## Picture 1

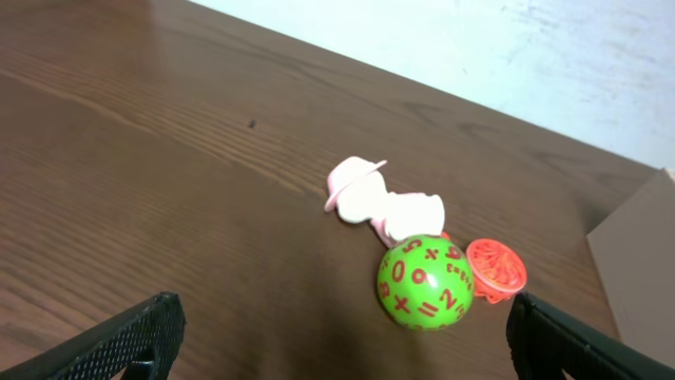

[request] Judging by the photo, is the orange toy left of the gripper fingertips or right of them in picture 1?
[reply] right
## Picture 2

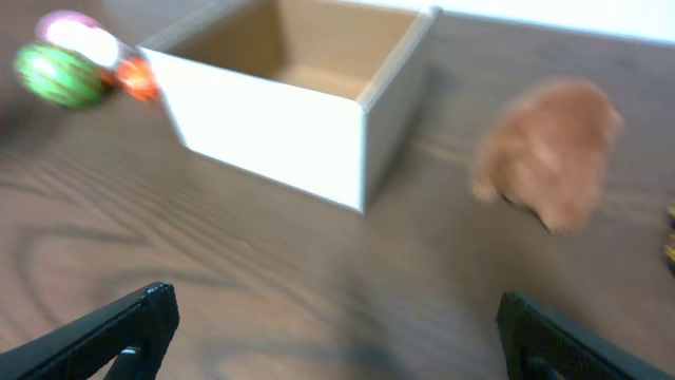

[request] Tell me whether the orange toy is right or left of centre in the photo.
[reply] left
